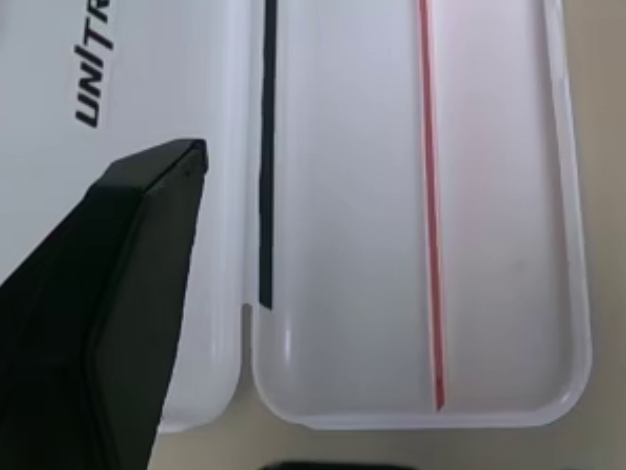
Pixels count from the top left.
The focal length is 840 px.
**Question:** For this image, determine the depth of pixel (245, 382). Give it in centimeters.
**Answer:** roughly 23.1 centimeters

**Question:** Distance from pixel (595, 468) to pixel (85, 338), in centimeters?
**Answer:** roughly 15.5 centimeters

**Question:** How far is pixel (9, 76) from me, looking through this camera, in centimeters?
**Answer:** roughly 19.8 centimeters

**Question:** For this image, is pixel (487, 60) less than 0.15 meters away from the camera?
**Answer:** no

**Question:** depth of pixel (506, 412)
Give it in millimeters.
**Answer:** roughly 207 millimeters

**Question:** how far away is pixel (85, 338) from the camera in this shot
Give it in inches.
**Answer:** roughly 3.3 inches

